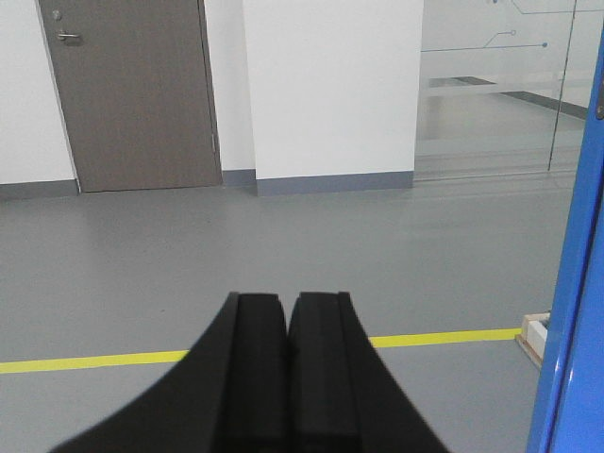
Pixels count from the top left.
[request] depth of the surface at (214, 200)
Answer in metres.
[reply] 2.75 meters.
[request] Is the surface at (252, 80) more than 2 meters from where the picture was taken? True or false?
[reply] True.
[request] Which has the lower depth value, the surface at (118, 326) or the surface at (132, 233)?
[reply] The surface at (118, 326).
